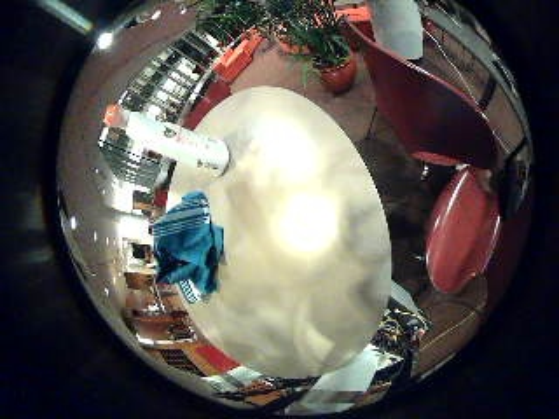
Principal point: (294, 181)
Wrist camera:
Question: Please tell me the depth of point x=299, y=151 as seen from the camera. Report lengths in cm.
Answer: 18.2 cm.

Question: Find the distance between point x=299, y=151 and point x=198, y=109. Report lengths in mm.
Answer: 829 mm.

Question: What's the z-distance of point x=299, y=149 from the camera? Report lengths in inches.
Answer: 7.2 in.

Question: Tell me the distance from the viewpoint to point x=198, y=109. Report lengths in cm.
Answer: 62.2 cm.

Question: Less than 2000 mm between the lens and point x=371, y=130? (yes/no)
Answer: Yes.

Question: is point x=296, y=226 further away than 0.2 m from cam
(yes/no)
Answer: No.

